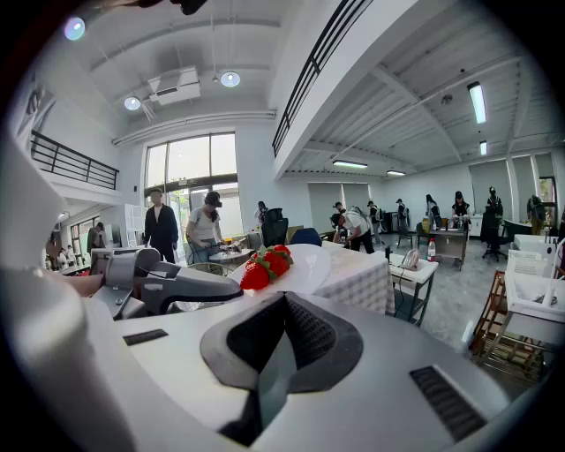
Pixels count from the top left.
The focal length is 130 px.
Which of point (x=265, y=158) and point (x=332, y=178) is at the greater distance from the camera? Point (x=332, y=178).
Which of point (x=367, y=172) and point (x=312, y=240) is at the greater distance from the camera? Point (x=367, y=172).
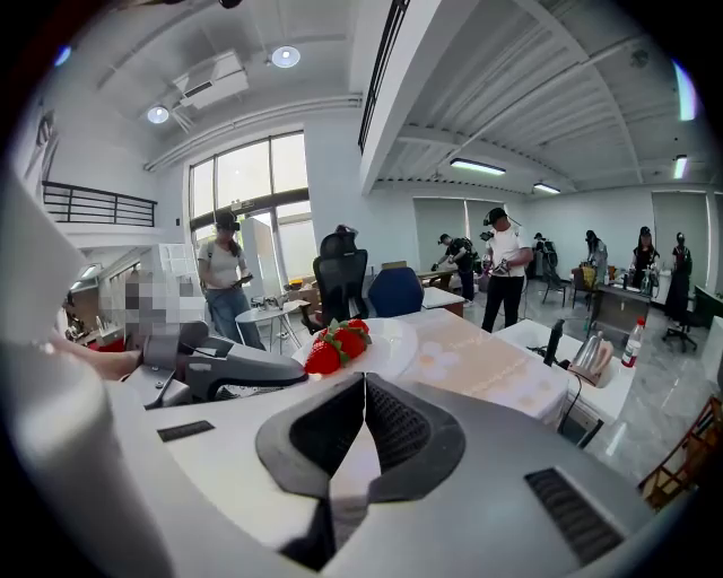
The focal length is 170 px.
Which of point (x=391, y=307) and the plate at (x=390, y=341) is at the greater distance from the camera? Point (x=391, y=307).
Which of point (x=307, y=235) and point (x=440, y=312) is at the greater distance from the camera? Point (x=307, y=235).
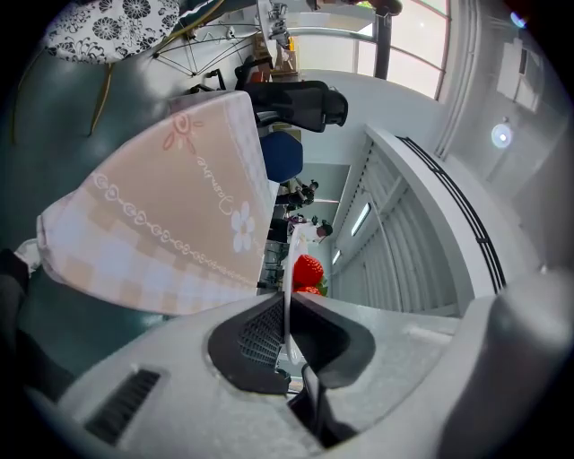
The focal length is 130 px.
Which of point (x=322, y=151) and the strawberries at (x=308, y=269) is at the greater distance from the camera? Point (x=322, y=151).
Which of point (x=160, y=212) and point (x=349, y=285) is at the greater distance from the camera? Point (x=349, y=285).
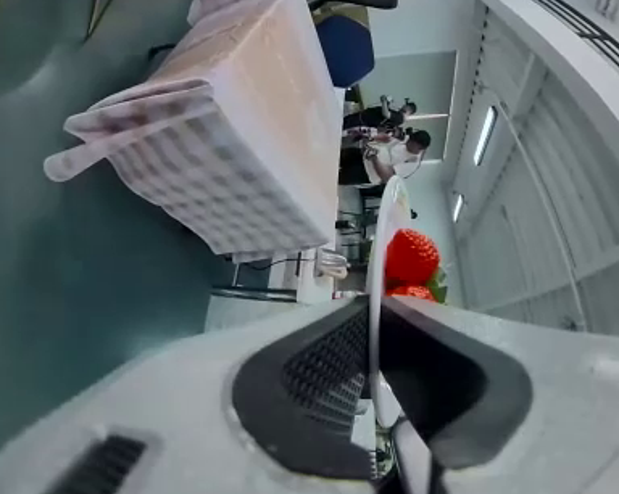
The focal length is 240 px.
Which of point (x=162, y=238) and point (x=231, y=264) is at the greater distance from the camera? Point (x=231, y=264).
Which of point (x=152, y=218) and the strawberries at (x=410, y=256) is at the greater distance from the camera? Point (x=152, y=218).
